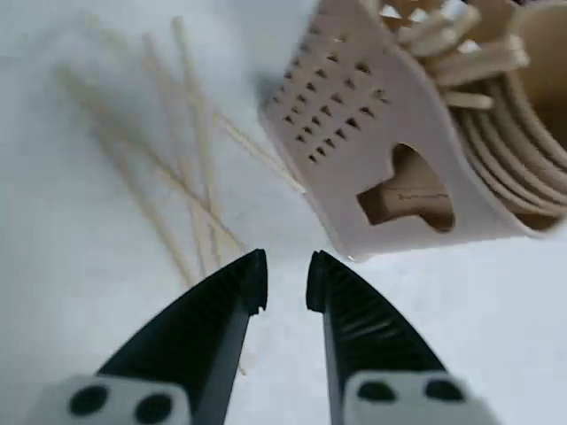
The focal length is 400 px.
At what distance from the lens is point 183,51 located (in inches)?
12.68

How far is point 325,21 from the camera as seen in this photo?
0.19 m

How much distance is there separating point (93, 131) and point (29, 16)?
0.338 ft

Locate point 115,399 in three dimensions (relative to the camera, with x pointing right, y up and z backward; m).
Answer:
(-0.029, -0.035, -0.072)

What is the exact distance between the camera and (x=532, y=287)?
0.36 m

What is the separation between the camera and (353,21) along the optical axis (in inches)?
6.98

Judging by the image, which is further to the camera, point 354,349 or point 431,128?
point 431,128

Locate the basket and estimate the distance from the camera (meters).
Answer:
[372, 150], 0.212 meters

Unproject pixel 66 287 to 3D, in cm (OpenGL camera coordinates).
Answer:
(-13.1, -5.0, -24.9)

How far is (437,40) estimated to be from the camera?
0.503 ft

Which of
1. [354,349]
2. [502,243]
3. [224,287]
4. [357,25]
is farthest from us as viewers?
[502,243]

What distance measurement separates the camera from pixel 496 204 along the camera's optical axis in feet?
0.54

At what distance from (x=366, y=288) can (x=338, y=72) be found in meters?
0.12

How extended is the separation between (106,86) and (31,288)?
0.15m

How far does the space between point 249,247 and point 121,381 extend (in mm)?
214

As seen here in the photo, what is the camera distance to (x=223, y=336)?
96 millimetres

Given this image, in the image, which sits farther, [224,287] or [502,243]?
[502,243]

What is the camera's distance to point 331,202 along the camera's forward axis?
27.6cm
